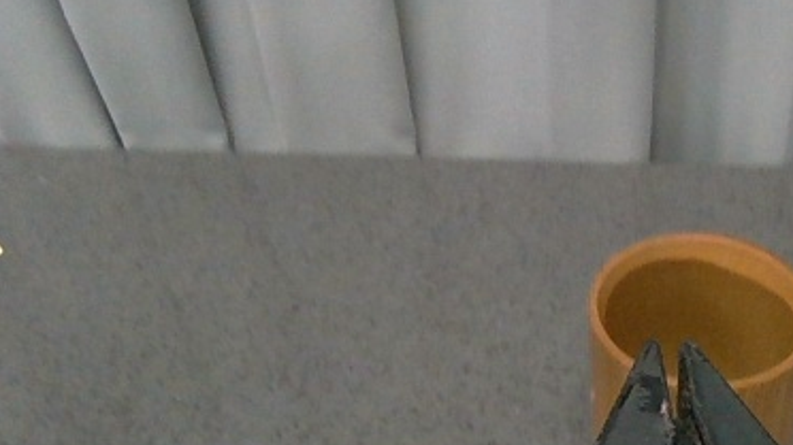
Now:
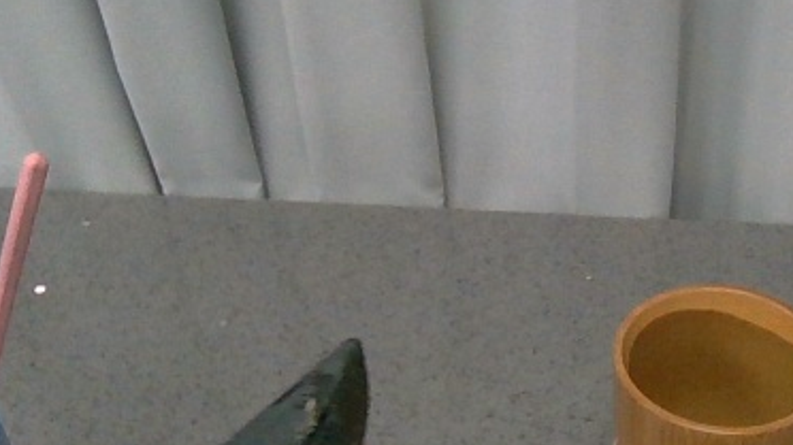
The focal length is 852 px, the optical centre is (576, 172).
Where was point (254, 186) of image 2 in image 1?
[219, 137]
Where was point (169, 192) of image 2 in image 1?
[130, 146]
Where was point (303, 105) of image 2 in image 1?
[265, 52]
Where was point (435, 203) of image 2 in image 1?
[408, 151]
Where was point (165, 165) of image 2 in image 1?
[124, 118]
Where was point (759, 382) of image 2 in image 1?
[741, 330]
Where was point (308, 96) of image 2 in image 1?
[269, 43]
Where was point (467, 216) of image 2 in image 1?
[441, 164]
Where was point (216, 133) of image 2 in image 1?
[175, 83]
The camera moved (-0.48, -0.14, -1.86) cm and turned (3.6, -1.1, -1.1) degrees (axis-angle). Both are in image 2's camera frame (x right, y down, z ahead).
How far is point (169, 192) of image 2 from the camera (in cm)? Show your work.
Match in image 1: (130, 146)
Lens distortion: small
Corrected for the turn = (130, 146) rotated by (-3.6, 1.1, 1.1) degrees = (151, 191)
Shift in x = 151 − 169 = -18 px
Pixels from centre = 151 − 576 = -425 px
Depth = (focal length × move right − pixels from centre × move ahead) / shift = (852 × (-0.48) − (-425) × (-1.86)) / (-18) = (-408.96 − 790.5) / (-18) = -1199.46 / (-18) = 66.6 cm
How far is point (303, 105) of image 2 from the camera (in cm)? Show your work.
Match in image 1: (265, 52)
Lens distortion: small
Corrected for the turn = (265, 52) rotated by (-3.6, 1.1, 1.1) degrees = (287, 101)
Shift in x = 287 − 303 = -16 px
Pixels from centre = 287 − 576 = -289 px
Depth = (focal length × move right − pixels from centre × move ahead) / shift = (852 × (-0.48) − (-289) × (-1.86)) / (-16) = (-408.96 − 537.54) / (-16) = -946.5 / (-16) = 59.2 cm
